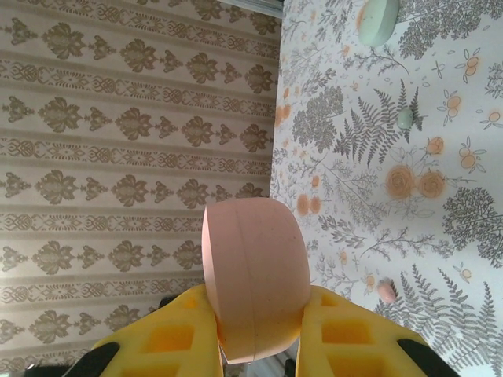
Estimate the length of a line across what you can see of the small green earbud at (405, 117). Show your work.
Actual span ≈ 2.4 cm
Edges: (405, 107), (405, 129)
Apparent span = 129 - 107 = 22 px
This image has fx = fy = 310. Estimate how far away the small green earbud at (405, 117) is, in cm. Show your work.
Distance = focal length · actual span / apparent span = 310 · 2.4 / 22 = 33.8 cm
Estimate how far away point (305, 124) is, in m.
0.556
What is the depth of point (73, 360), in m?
0.634
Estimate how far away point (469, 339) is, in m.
0.271
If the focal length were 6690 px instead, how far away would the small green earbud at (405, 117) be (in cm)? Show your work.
Distance = focal length · actual span / apparent span = 6690 · 2.4 / 22 = 729.8 cm
